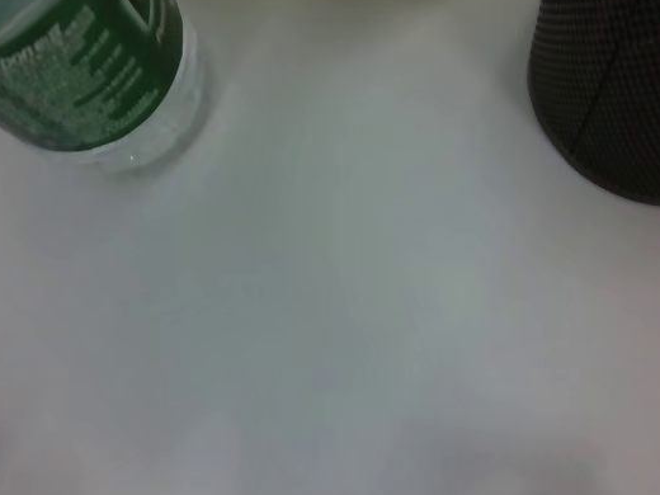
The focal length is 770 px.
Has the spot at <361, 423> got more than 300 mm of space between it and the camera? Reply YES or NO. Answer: NO
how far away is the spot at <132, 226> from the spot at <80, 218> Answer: 17 mm
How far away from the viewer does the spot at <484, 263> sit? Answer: 214 mm
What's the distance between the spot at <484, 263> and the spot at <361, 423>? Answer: 56 mm
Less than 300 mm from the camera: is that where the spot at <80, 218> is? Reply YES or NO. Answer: YES
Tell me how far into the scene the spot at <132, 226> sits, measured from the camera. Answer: 232 mm
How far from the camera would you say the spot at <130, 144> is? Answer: 211 mm
